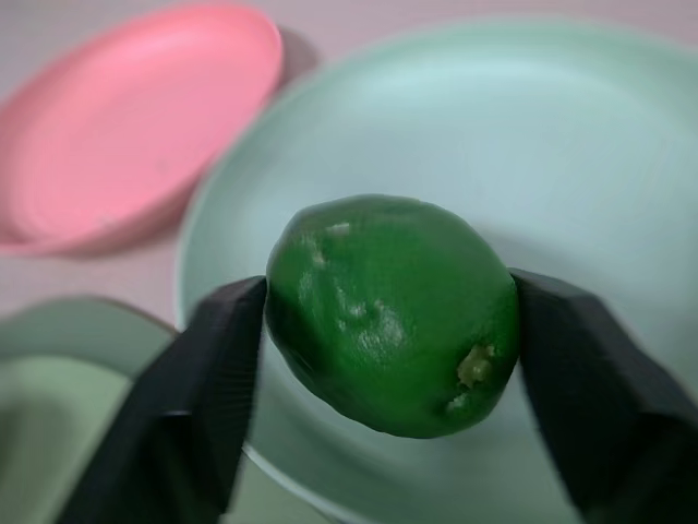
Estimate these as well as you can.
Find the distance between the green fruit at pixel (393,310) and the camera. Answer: 8.1 centimetres
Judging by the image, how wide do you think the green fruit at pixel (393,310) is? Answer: 5.9 centimetres
